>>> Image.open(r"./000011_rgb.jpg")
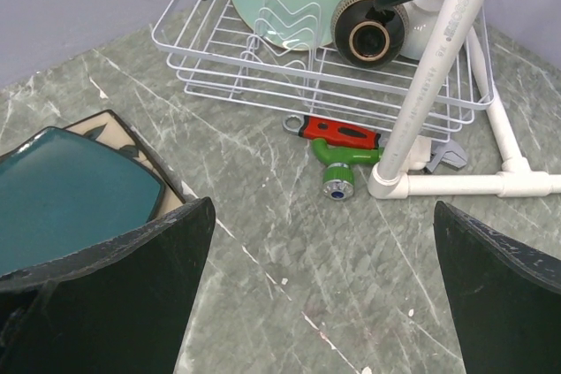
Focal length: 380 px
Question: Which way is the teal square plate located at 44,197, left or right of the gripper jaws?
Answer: left

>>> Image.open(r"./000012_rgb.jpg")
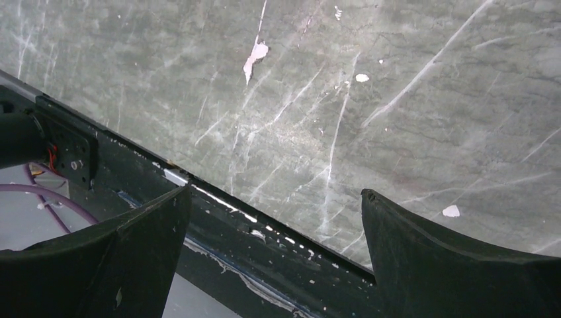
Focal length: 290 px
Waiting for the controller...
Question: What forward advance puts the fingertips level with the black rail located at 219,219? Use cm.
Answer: approx. 5.1cm

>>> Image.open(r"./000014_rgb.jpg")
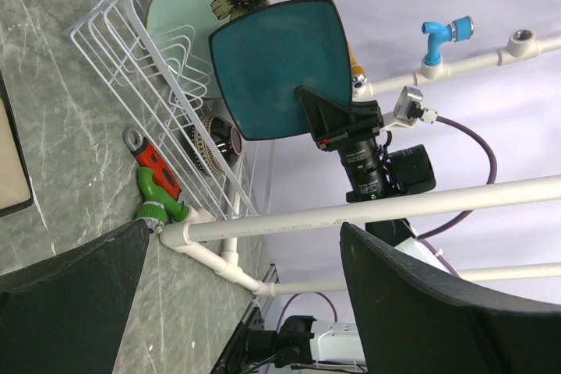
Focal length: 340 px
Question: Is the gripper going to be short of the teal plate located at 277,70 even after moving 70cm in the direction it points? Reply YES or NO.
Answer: NO

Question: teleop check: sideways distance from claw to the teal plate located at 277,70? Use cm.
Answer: 3.3cm to the right

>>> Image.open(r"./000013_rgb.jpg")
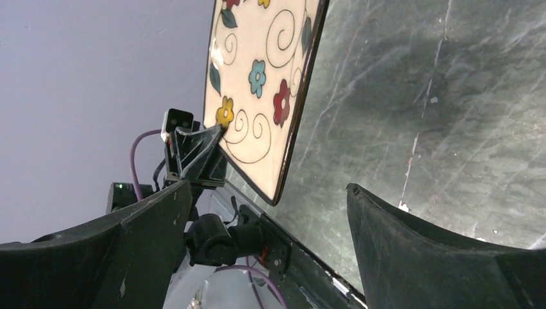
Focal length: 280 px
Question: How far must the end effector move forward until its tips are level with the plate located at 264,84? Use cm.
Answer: approx. 13.0cm

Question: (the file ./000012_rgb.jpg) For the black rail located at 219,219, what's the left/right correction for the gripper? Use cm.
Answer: 5.9cm to the left

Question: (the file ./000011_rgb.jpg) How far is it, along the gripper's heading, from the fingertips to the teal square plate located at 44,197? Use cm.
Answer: approx. 14.3cm

